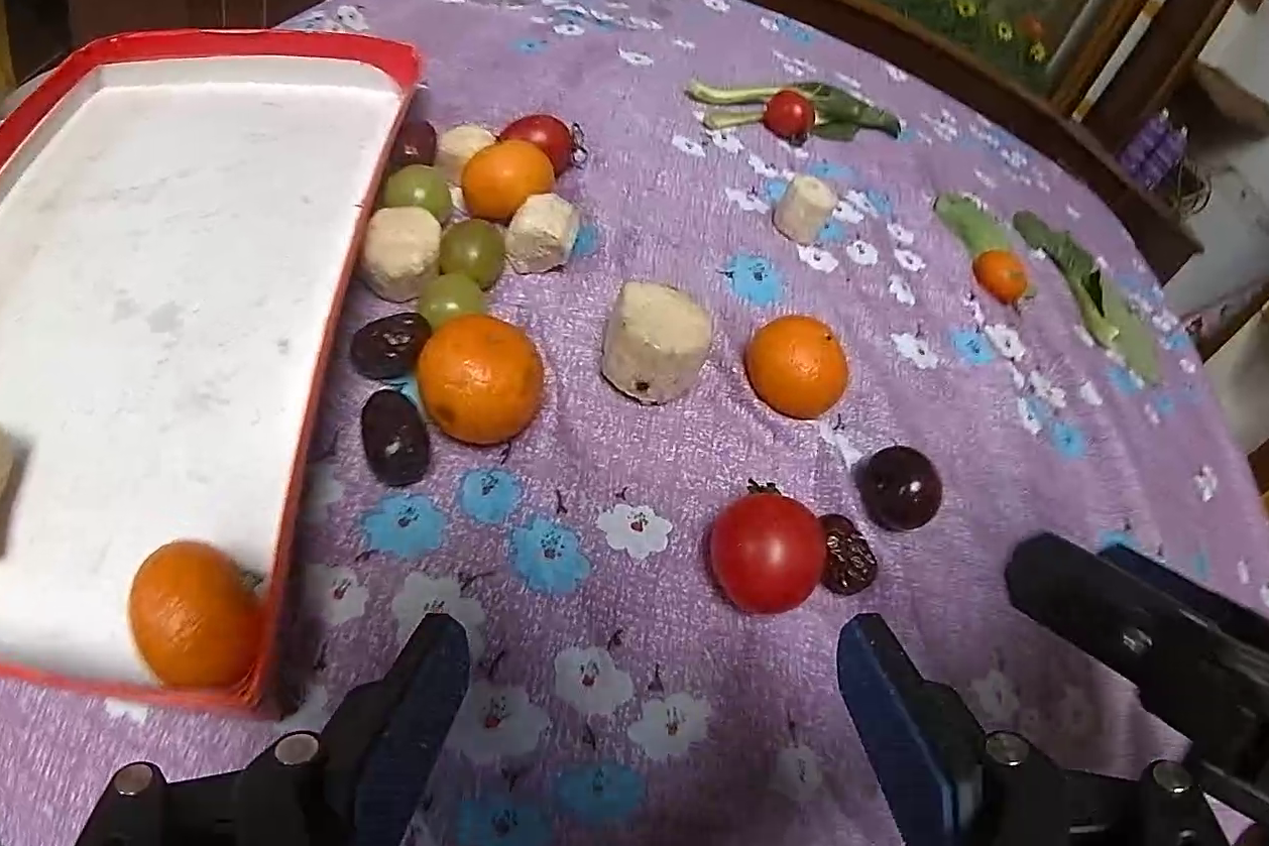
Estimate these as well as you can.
Placing a thin print of this photo face down on a lightbox and looking down through the paper, which side would the wrinkled date located at (850, 558) appear on: left or right? Left
Pushing the wrinkled date located at (850, 558) rightward: does that bring it nearer the image centre? No
